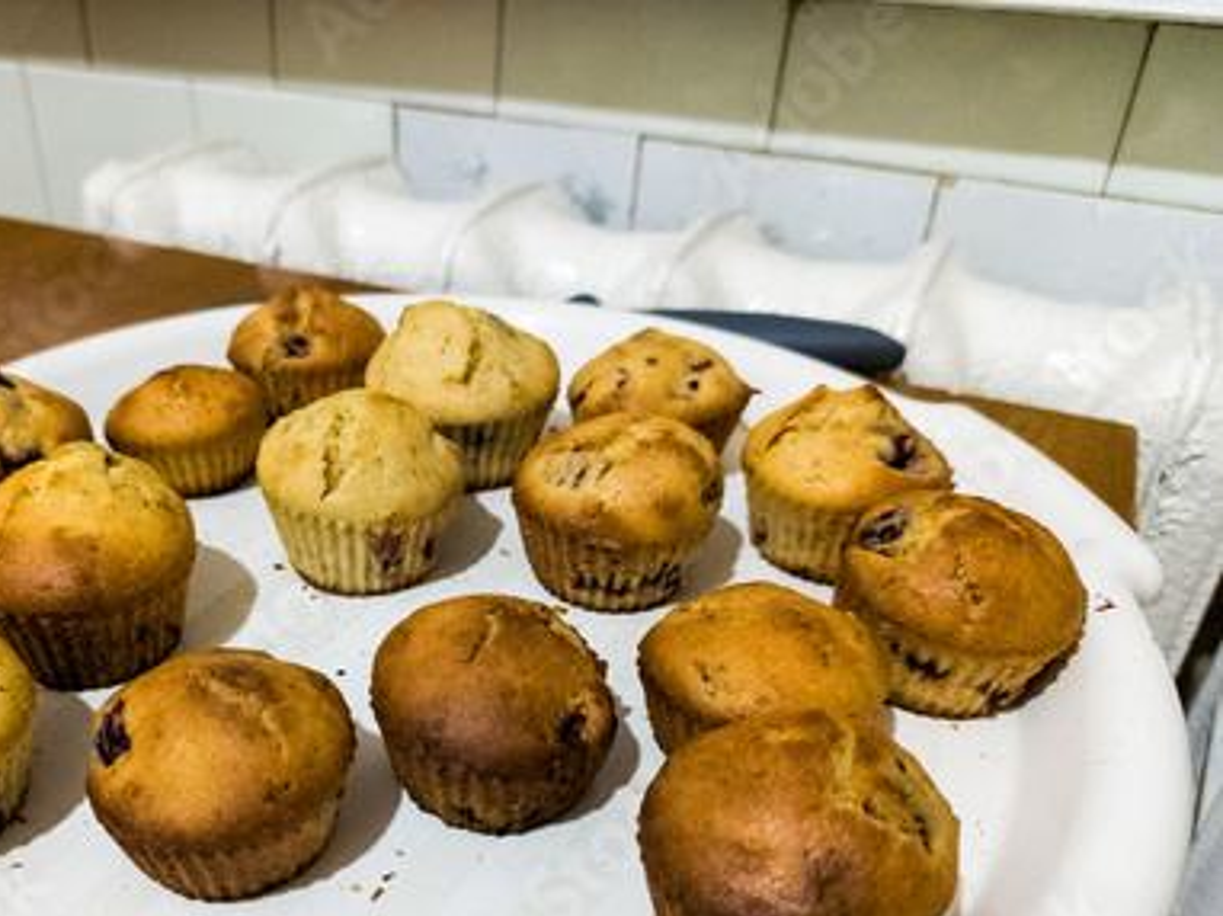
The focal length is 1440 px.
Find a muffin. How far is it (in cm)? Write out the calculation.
Position in the image: (795, 859)
Opposite edges: (641, 837), (955, 882)
Size in pixels = √((955 − 641)² + (882 − 837)²) = 317 px
Real size ≈ 7.7 cm
Distance from the camera = focal length × real size / size in pixels = 1440 × 7.7 / 317 = 35.0 cm
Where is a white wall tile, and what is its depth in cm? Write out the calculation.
Position in the image: (785, 200)
Opposite edges: (641, 177), (926, 219)
Size in pixels = √((926 − 641)² + (219 − 177)²) = 288 px
Real size ≈ 13.2 cm
Distance from the camera = focal length × real size / size in pixels = 1440 × 13.2 / 288 = 66.0 cm
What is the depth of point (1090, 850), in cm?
36.4
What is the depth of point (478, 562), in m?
0.497
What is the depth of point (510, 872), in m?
0.387
